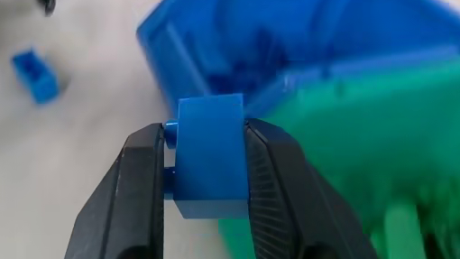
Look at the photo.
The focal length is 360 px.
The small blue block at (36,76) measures 2 cm across.
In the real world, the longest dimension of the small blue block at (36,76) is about 4 cm.
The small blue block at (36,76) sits 23 cm from the camera.
